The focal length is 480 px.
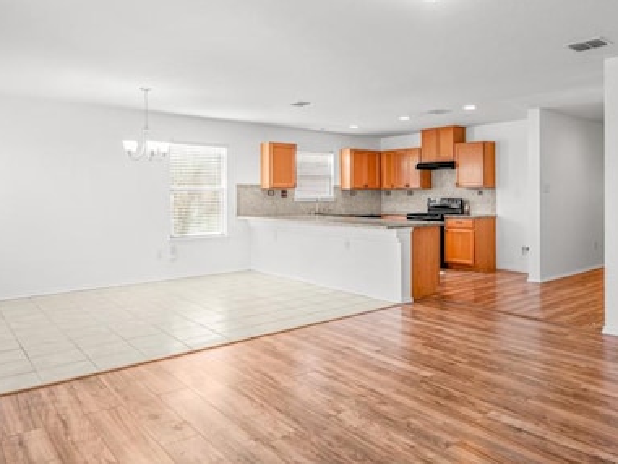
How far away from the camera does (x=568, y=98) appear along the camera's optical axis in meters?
5.38

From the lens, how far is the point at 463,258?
7.59 meters

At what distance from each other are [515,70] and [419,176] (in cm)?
450

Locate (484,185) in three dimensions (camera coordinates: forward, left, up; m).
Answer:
(7.55, -2.90, 0.77)

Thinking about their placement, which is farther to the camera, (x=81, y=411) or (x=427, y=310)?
(x=427, y=310)

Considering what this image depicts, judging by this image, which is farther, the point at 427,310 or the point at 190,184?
the point at 190,184

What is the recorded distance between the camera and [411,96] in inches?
216

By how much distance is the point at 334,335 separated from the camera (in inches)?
174

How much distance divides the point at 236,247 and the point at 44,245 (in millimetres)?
2649

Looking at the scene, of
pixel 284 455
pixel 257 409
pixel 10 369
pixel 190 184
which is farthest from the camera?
pixel 190 184

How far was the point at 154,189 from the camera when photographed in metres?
7.24

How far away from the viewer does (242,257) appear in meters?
8.18

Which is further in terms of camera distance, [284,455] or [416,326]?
[416,326]

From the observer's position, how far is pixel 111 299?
20.3ft

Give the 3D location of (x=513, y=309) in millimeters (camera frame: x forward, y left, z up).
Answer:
(5039, -2226, -831)

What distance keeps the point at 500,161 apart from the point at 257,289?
4425 millimetres

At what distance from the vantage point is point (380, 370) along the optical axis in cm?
349

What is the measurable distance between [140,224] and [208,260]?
119 centimetres

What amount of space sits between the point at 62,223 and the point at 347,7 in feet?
16.9

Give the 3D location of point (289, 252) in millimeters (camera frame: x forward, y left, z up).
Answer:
(7348, 257, -283)

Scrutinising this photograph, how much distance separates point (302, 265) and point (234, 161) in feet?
7.07

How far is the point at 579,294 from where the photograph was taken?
5584 millimetres

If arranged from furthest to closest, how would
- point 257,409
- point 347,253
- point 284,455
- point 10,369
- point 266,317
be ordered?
1. point 347,253
2. point 266,317
3. point 10,369
4. point 257,409
5. point 284,455
